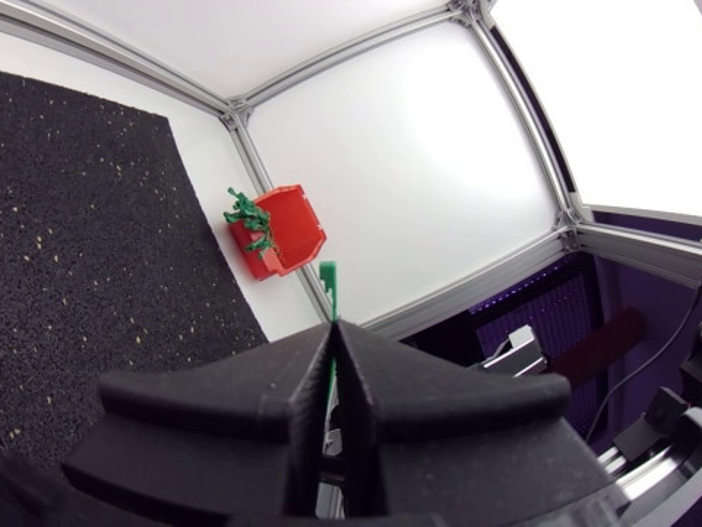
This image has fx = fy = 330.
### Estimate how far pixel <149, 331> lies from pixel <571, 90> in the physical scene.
89.5 centimetres.

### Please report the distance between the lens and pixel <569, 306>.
253.4 centimetres.

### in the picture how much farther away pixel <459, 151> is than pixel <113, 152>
51.0 centimetres.

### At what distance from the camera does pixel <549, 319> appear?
257.2 centimetres.

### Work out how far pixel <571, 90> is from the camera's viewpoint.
56.4 centimetres.

